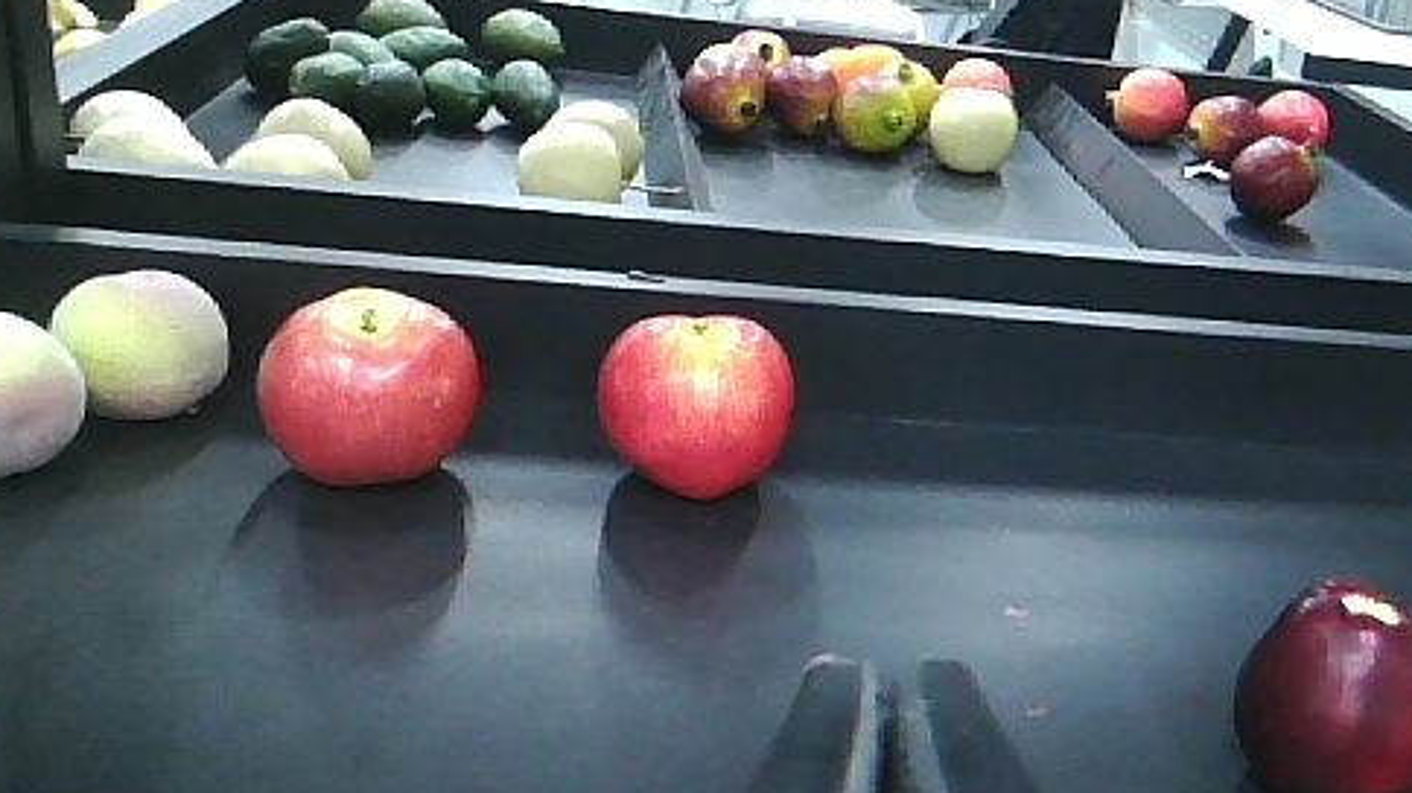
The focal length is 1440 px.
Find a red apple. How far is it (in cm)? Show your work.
Position in the image: (369, 386)
Endpoints: (370, 287), (370, 482)
Apparent size = 482 - 287 = 195 px
Physical size ≈ 9.4 cm
Depth = focal length · physical size / apparent size = 1440 · 9.4 / 195 = 69.4 cm
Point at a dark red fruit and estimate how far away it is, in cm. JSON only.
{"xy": [1343, 692], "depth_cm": 53.4}
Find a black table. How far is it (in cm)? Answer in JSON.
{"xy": [485, 715], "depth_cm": 55.6}
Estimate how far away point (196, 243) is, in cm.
78.1
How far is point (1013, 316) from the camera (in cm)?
83.9
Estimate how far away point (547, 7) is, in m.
1.53
